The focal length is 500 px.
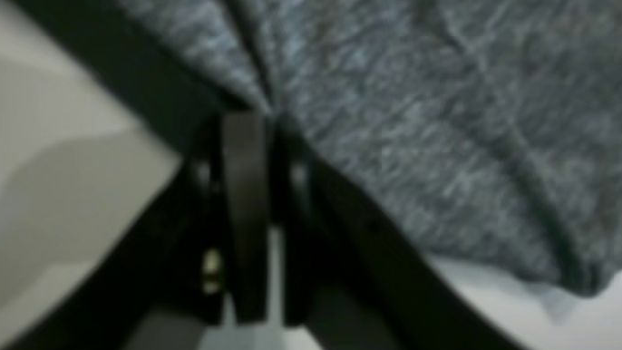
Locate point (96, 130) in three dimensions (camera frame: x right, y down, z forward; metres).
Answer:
(-0.046, -0.010, 0.104)

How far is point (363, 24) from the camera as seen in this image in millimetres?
121

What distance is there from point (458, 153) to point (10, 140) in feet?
0.35

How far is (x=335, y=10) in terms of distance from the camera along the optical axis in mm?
118

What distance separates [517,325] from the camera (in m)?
0.16

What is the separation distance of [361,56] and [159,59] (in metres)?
0.05

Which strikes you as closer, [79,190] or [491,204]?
[79,190]

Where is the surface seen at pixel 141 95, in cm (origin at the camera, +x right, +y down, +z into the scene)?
(-3.6, -1.7, 10.4)

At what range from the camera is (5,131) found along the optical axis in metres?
0.10

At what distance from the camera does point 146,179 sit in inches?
4.31

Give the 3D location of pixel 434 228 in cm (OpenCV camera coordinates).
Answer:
(3.2, 1.4, 13.5)

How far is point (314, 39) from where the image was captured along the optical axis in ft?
0.38

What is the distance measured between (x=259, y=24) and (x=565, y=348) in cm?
15.1

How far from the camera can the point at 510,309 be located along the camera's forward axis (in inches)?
6.16

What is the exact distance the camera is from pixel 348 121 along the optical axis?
0.12 metres

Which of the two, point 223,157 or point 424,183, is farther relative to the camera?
point 424,183

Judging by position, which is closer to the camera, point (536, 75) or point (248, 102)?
point (248, 102)

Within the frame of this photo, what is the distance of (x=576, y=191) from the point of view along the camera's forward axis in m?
0.15

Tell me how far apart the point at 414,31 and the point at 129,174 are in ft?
0.25

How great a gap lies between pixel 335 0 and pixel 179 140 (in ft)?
0.16
